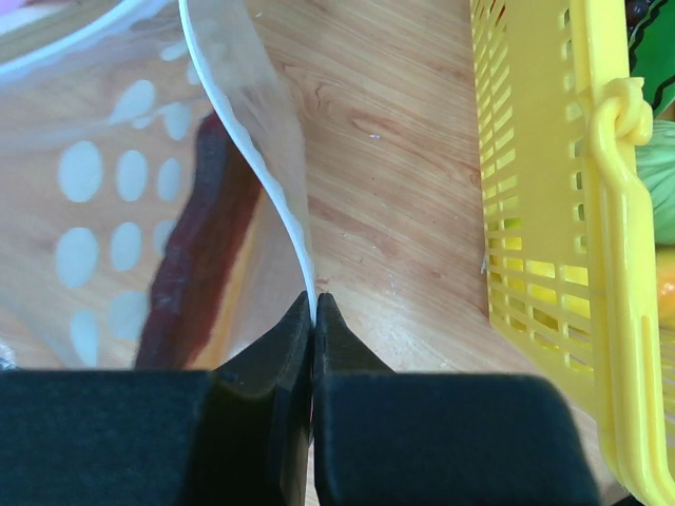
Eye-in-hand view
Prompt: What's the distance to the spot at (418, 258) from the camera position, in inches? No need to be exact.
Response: 15 in.

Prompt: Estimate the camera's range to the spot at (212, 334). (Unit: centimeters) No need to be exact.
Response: 39 cm.

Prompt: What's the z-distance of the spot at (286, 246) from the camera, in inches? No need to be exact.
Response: 15 in.

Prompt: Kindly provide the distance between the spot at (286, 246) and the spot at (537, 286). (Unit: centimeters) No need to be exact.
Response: 22 cm.

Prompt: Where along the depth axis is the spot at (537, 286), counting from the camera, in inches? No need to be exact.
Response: 10 in.

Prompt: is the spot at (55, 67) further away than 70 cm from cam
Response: No.

